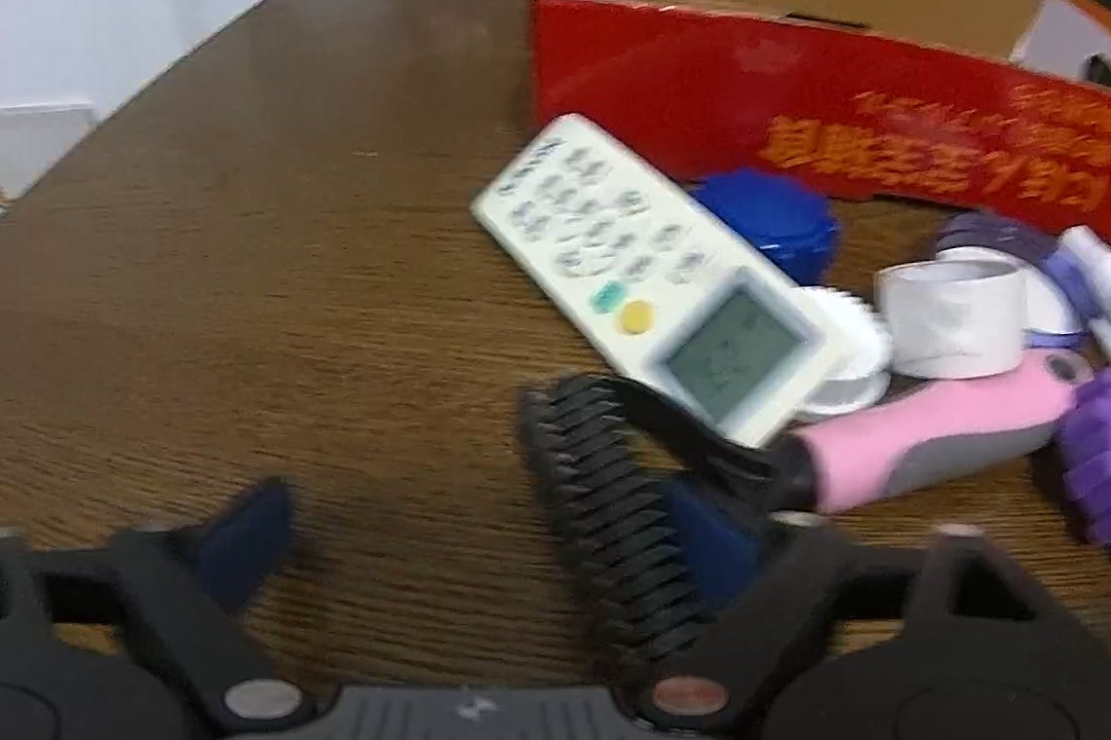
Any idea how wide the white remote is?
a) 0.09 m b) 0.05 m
b

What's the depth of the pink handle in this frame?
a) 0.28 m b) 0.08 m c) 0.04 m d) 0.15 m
d

